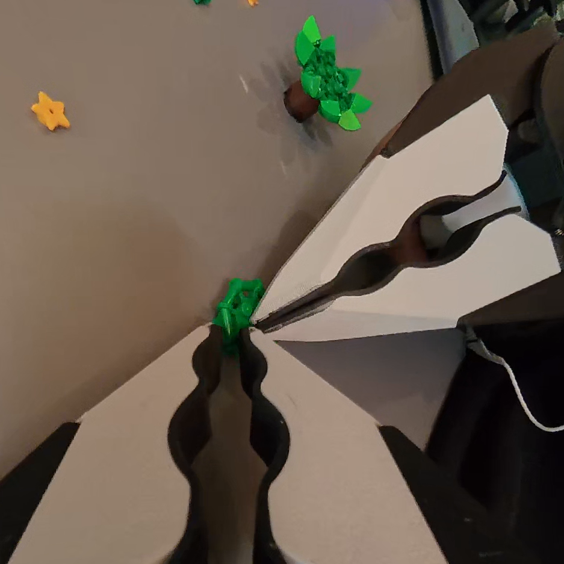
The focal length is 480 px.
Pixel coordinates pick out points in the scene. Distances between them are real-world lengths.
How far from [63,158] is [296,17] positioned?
7.42 inches

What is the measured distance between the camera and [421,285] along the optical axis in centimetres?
16.1

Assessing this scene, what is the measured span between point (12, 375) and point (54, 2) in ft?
0.376

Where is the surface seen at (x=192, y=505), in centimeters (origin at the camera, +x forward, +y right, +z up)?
(7.1, -1.4, -3.6)

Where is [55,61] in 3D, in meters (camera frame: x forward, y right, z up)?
(0.150, -0.066, 0.060)

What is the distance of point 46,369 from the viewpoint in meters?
0.112

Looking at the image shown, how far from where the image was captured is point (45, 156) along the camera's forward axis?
13.6 centimetres

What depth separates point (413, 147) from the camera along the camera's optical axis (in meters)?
0.167

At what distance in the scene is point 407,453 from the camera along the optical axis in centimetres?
8.7

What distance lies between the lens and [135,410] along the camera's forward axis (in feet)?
0.308

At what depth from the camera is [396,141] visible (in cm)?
16.5

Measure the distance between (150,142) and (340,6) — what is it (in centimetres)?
22.2

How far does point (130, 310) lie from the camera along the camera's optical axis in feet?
0.454

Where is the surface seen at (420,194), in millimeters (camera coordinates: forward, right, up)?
(165, 42, 24)

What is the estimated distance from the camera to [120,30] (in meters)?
0.177
